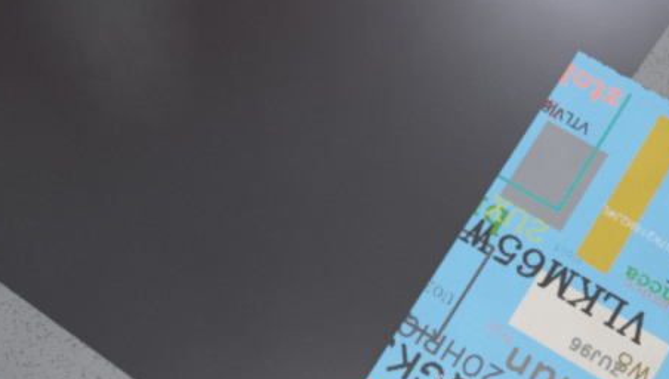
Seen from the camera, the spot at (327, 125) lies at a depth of 19.0 inches.
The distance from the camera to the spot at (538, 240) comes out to 17.5 inches.
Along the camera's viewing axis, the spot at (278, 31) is 19.6 inches out.
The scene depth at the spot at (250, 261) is 18.2 inches.
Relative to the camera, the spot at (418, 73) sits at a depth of 19.3 inches.
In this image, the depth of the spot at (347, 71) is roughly 19.3 inches.
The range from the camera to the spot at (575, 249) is 17.5 inches.
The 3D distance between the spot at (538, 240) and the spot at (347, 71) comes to 3.9 inches.
